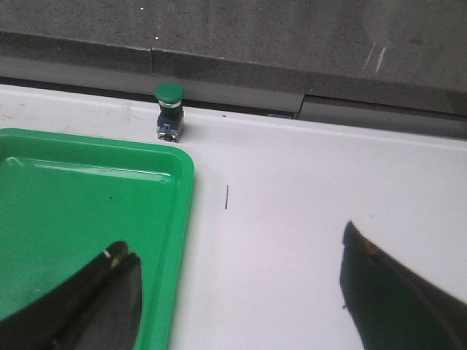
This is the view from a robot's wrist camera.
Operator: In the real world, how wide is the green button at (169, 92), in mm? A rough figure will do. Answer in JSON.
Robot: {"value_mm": 38}
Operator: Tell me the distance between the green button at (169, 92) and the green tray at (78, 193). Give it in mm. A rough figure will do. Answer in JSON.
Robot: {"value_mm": 168}
